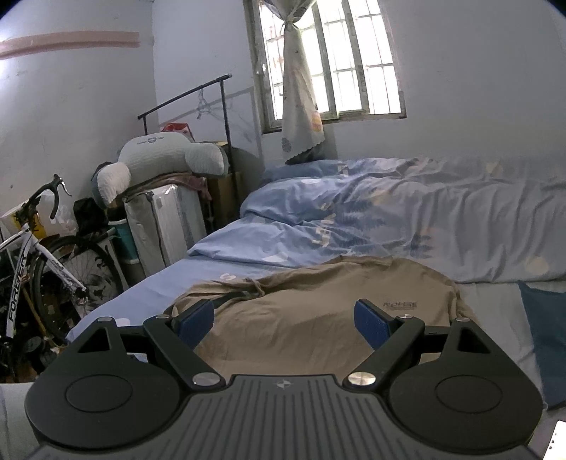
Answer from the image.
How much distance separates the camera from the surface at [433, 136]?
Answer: approx. 45.6 in
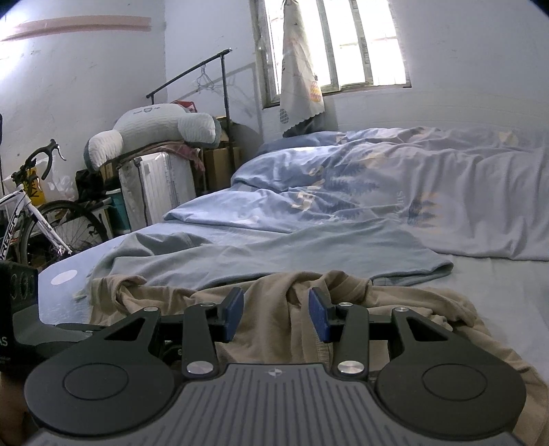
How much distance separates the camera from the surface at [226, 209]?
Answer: approx. 36.9 in
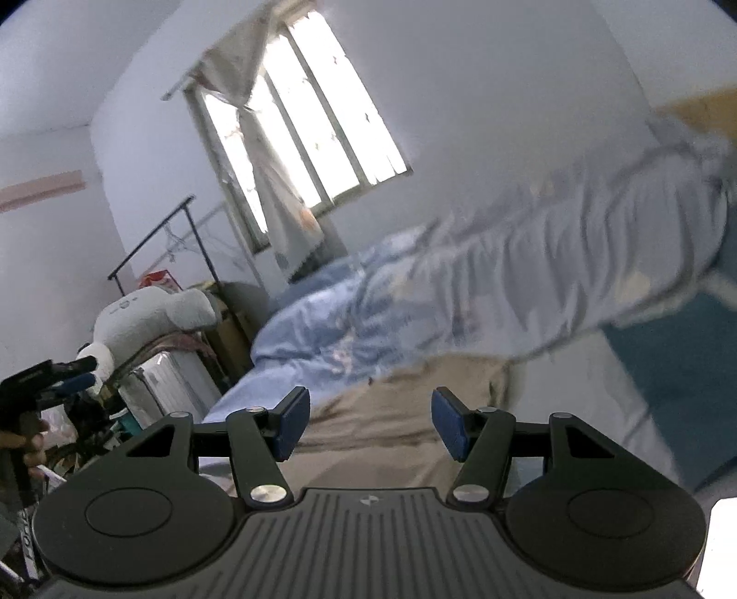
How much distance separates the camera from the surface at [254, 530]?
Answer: approx. 1.8 in
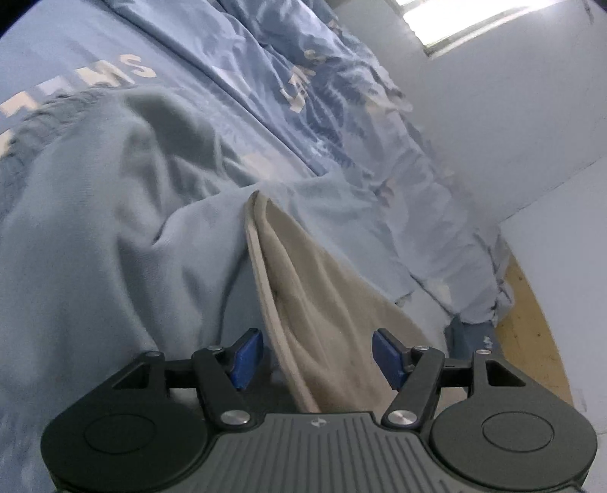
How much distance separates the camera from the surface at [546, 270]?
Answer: approx. 46.9 in
